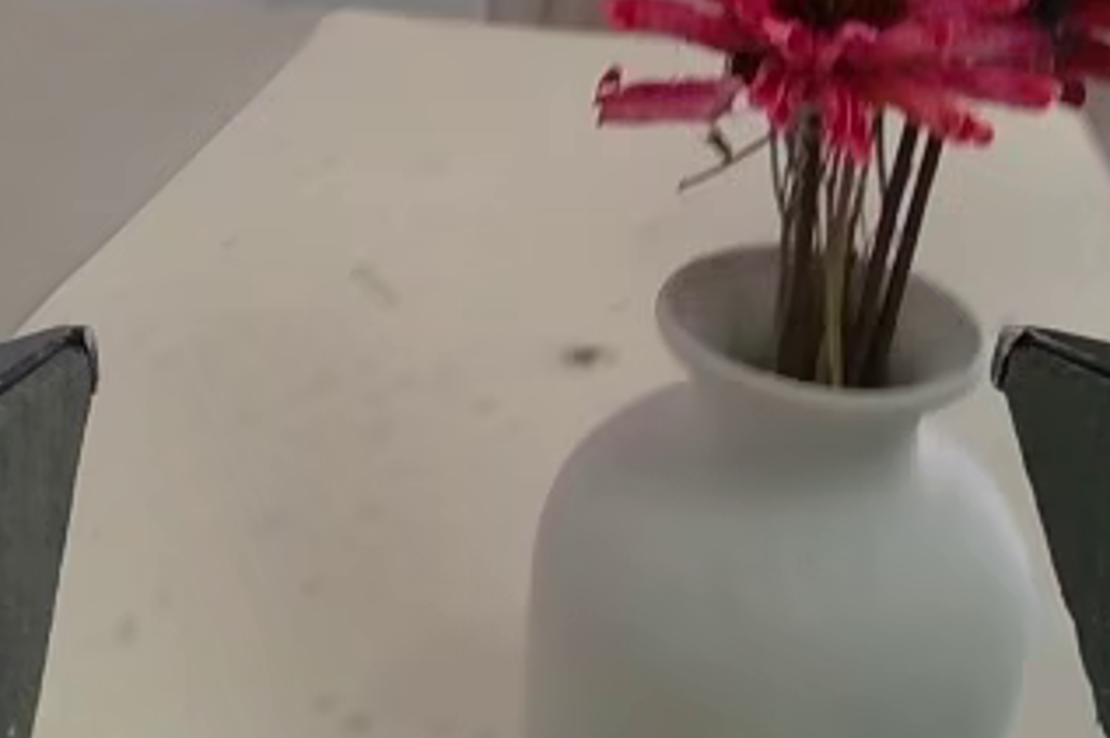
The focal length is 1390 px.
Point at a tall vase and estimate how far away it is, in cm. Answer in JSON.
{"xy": [782, 599], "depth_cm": 18.5}
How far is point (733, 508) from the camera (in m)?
0.189
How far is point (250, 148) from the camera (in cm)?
61.2
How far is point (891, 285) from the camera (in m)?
0.202
